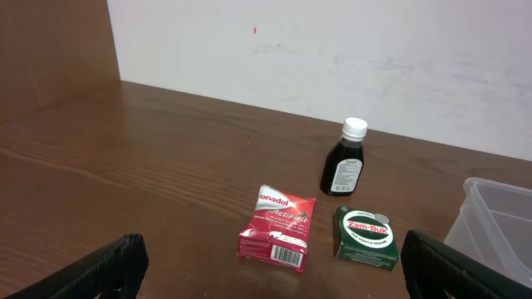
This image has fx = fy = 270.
Teleop here, how wide is the white cap so I can set the jaws, in mm? Roughly is fine.
29 mm
Measured side to side, is the red Panadol packet larger than 140 mm? Answer yes or no.
no
I'd like the distance from the camera to the green Zam-Buk box. In mm, please. Roughly is fine.
287 mm
which is nearer, the container at [490, 233] or the white cap
the container
